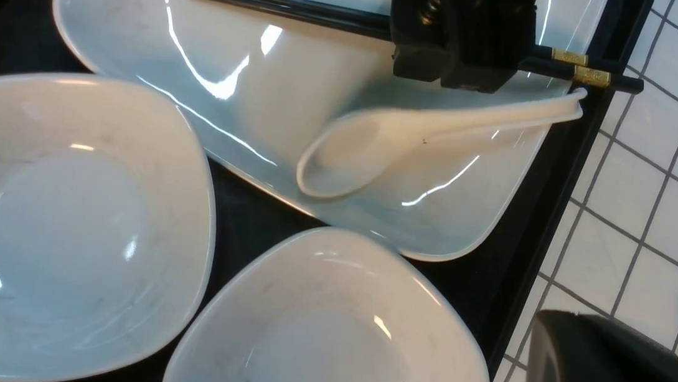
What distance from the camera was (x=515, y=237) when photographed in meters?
0.293

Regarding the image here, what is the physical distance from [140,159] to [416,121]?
0.133 metres

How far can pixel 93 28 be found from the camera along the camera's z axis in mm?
261

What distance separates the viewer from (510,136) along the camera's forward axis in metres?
0.297

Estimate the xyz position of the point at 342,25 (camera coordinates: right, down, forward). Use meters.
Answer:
(0.002, -0.086, 0.295)

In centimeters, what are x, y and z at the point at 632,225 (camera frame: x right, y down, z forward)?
(16.5, 2.0, 31.1)

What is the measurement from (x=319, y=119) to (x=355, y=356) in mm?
117

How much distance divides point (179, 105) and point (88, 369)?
0.400 feet

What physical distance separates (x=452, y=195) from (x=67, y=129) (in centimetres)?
18.2

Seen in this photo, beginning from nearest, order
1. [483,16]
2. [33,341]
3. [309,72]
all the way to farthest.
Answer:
[483,16]
[33,341]
[309,72]

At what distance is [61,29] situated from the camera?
0.249 metres

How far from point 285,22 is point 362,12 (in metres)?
0.040

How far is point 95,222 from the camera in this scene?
258mm

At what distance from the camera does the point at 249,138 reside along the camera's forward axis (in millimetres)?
277

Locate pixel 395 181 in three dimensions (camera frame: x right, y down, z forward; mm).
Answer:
(29, -5, 283)

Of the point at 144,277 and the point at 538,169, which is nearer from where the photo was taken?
the point at 144,277

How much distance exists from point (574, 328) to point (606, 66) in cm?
24.7

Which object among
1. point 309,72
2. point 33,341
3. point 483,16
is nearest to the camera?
point 483,16

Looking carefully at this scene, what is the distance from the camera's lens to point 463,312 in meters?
0.279

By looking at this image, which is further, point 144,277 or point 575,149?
point 575,149

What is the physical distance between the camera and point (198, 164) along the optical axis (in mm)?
246

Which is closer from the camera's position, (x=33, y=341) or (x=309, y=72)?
(x=33, y=341)

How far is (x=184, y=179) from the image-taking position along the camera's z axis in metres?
0.250
